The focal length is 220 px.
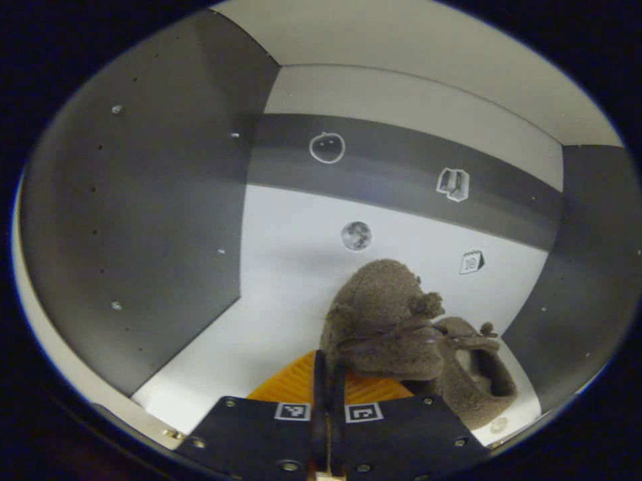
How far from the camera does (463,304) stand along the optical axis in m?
0.276

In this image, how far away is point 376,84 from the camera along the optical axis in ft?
0.679

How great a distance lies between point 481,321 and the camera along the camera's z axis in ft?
0.910

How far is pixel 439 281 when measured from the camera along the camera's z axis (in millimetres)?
274
